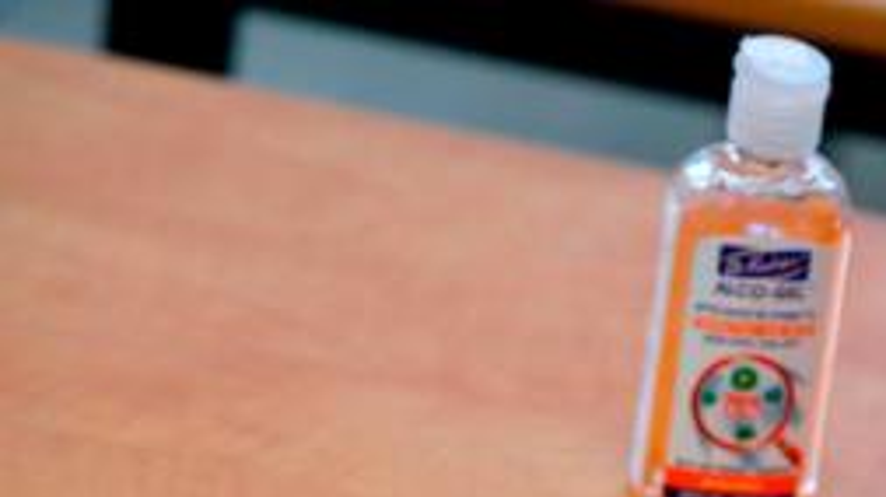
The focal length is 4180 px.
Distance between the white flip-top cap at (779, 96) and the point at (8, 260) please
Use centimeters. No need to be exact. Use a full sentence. Between the white flip-top cap at (779, 96) and the point at (8, 260), the distance is 25 centimetres.
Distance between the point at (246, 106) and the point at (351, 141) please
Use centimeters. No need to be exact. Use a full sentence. Between the point at (246, 106) and the point at (351, 141), the distance is 4 centimetres.
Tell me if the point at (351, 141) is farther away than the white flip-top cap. Yes.
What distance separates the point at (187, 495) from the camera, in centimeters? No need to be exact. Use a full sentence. The point at (187, 495) lies at roughly 107 centimetres from the camera.
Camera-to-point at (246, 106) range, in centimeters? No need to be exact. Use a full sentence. The point at (246, 106) sits 133 centimetres from the camera.
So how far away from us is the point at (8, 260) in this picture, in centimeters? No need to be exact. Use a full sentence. The point at (8, 260) sits 118 centimetres from the camera.
